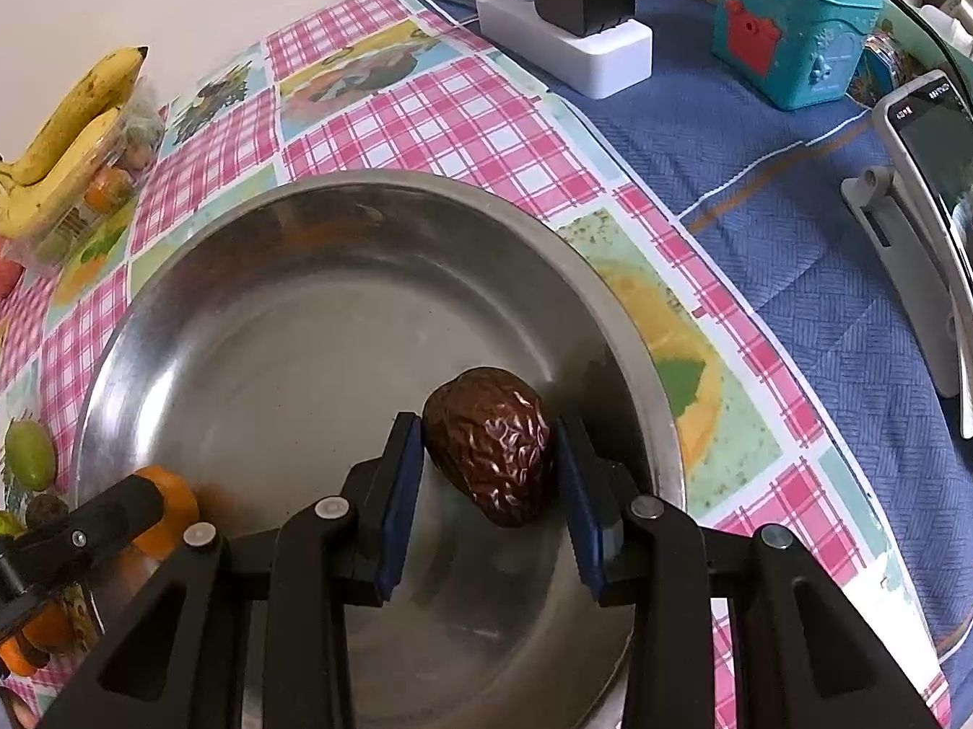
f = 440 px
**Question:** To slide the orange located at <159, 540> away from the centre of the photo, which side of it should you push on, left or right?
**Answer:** right

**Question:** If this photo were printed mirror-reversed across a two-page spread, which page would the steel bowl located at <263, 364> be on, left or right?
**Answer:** right

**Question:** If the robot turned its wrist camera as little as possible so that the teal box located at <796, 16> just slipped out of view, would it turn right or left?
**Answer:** left

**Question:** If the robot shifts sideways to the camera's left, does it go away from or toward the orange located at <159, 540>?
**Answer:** toward

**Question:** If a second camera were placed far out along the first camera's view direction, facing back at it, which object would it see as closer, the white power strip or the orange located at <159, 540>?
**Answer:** the white power strip

